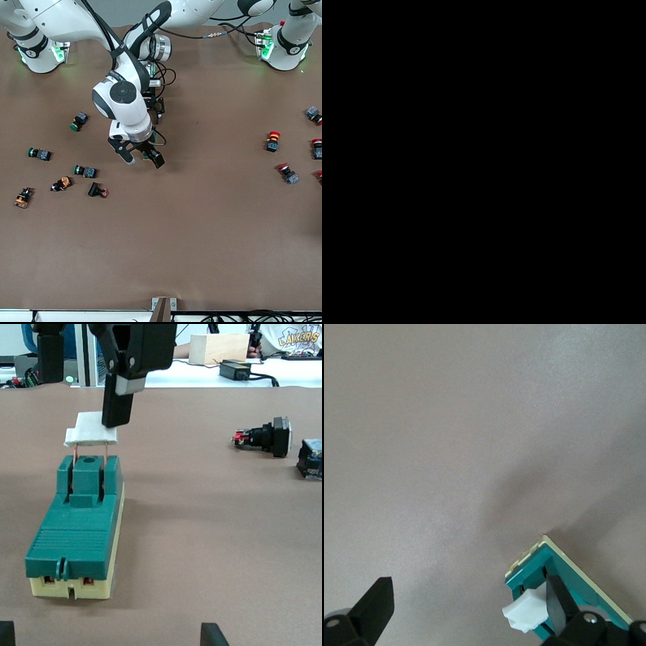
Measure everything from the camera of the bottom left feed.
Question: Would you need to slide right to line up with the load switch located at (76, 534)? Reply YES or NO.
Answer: NO

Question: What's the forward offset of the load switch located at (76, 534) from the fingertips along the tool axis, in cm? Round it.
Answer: Around 2 cm

